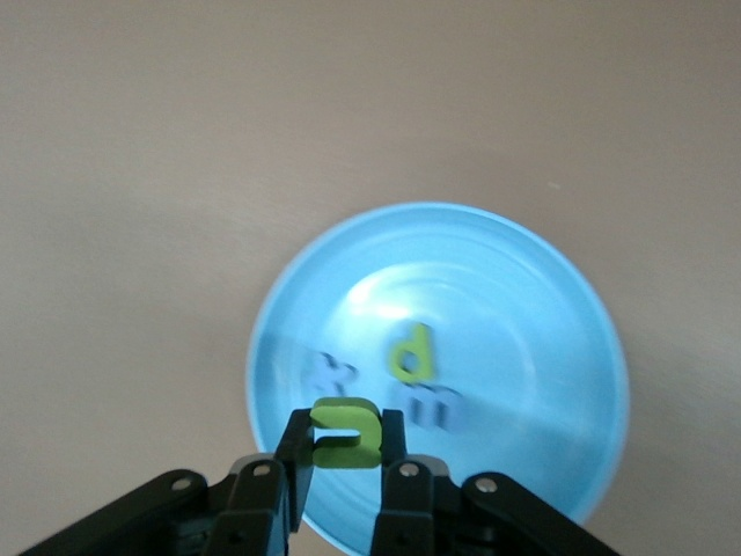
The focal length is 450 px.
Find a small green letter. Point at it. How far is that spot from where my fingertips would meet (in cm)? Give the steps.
Where the fingertips would meet: at (345, 452), depth ~ 16.4 cm
Small green letter: at (349, 418), depth ~ 14.5 cm
Ahead = object depth - fingertip depth = 14.5 - 16.4 = -1.9 cm
Right of the fingertips ~ 0.2 cm
Down from the fingertips ~ -1.8 cm
Distance = sqrt(ahead**2 + right**2 + down**2) = sqrt((-1.9)**2 + 0.2**2 + (-1.8)**2) = 2.6 cm
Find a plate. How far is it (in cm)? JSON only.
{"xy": [521, 349], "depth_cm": 24.8}
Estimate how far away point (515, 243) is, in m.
0.24
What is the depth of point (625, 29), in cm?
25.3
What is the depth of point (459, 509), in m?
0.11
